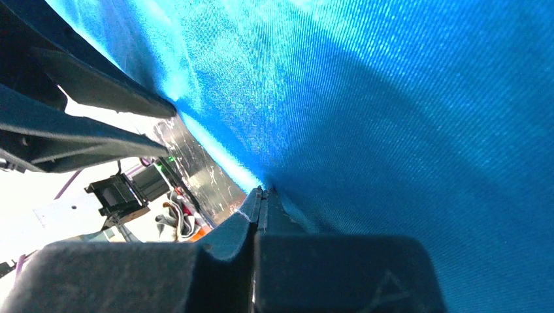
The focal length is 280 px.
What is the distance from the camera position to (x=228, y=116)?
141mm

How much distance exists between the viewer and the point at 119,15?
180 millimetres

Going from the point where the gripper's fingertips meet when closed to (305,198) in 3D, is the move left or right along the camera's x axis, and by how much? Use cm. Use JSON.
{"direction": "right", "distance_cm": 2.0}

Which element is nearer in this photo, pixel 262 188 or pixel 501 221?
pixel 501 221

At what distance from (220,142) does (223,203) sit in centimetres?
12.7

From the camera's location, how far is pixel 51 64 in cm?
17.2

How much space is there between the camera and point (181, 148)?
0.289m

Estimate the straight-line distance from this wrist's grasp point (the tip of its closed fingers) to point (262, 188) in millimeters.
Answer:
9

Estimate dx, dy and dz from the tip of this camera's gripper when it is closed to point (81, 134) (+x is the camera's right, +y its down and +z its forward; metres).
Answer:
(-0.104, -0.032, 0.011)

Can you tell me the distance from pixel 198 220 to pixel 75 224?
0.394 m

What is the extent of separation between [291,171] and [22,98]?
13.8 centimetres

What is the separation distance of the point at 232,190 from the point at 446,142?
7.06 inches

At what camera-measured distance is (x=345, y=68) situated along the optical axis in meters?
0.069

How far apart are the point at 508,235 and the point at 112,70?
8.50 inches

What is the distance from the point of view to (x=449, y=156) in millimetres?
62

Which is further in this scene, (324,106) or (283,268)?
(324,106)

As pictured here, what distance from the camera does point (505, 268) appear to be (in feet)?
0.217

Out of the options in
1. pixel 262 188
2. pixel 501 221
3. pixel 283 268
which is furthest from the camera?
pixel 262 188

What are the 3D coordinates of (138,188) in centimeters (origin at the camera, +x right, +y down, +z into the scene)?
(-26.0, 5.4, 52.8)

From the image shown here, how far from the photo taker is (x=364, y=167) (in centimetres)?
8.6

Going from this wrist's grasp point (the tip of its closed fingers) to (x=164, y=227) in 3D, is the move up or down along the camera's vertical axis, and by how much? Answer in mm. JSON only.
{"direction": "down", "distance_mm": 174}

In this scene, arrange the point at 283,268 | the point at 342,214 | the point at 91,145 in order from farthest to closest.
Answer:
the point at 91,145
the point at 342,214
the point at 283,268

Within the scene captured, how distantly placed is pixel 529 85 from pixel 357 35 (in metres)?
0.032

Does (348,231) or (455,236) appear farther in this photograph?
(348,231)

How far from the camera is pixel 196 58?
0.429ft

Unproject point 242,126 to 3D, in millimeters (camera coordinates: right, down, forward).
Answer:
(-17, -16, 136)

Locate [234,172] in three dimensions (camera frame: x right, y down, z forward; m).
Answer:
(-0.028, 0.009, 0.185)
